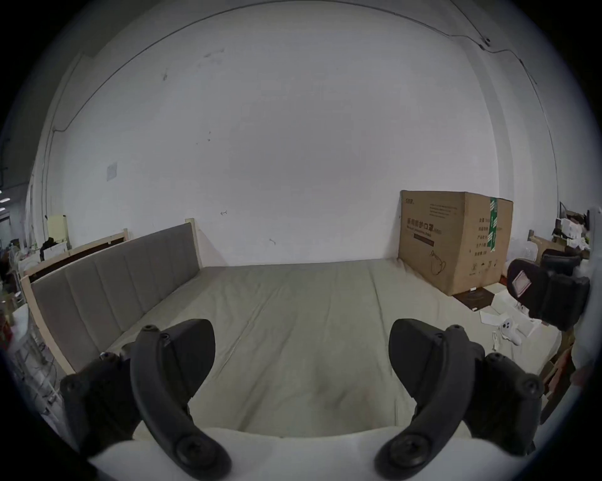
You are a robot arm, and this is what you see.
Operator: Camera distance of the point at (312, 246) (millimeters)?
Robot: 1221 millimeters
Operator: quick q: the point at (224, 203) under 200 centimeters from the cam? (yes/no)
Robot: Yes
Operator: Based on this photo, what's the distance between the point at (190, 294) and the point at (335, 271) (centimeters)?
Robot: 85.3 centimeters
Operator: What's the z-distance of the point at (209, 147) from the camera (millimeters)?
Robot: 1046 millimeters
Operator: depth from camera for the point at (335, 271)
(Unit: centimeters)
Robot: 106.3 centimeters
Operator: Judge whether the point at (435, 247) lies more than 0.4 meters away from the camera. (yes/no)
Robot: Yes
